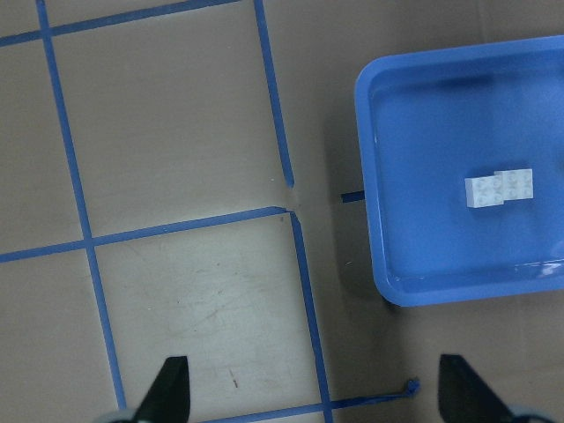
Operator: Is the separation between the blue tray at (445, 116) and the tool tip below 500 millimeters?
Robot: Yes
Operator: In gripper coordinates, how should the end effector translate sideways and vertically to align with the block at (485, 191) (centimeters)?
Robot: Right 20.5 centimeters, up 5.1 centimeters
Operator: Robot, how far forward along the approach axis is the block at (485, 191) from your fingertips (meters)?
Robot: 0.288 meters
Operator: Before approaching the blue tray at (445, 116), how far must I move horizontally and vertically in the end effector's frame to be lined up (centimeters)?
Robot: Right 16.8 centimeters, up 13.3 centimeters
